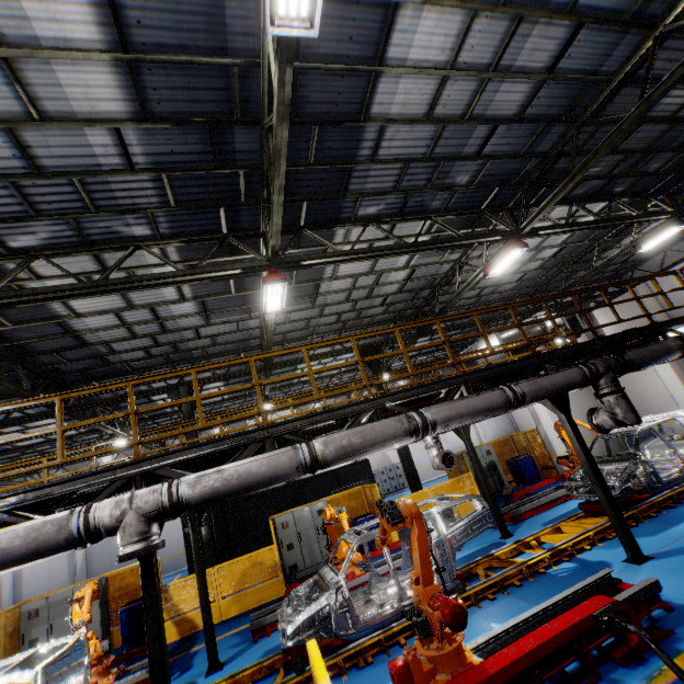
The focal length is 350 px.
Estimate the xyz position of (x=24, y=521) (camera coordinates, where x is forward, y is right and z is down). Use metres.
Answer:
(4.84, -4.38, 2.47)

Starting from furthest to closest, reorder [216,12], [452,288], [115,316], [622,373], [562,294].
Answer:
[452,288] → [115,316] → [562,294] → [622,373] → [216,12]

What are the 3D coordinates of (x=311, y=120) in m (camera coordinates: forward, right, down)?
(6.52, -0.56, -4.09)

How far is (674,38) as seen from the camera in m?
7.27

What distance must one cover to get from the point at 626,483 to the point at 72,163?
13.7m

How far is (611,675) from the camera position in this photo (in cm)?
411

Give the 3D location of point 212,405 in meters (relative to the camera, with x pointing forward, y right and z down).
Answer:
(22.28, -8.25, 4.01)

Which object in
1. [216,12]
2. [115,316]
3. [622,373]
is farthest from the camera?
[115,316]

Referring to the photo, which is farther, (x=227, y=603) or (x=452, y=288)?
(x=452, y=288)

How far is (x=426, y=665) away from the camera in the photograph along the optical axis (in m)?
4.38

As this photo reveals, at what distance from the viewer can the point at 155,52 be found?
196 inches

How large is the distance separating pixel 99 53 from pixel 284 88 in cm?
251

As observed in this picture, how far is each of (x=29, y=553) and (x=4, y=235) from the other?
6.01m

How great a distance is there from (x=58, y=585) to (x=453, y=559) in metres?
28.1

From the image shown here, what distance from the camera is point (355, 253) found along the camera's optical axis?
9.11 metres

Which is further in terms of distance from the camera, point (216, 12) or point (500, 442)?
point (500, 442)

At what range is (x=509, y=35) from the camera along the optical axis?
616 centimetres

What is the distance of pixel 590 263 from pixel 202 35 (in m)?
20.5

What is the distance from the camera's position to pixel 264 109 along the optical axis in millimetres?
5961

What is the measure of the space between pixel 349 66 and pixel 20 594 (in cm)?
3295

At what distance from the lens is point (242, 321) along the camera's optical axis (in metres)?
13.1

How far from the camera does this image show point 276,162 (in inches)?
228
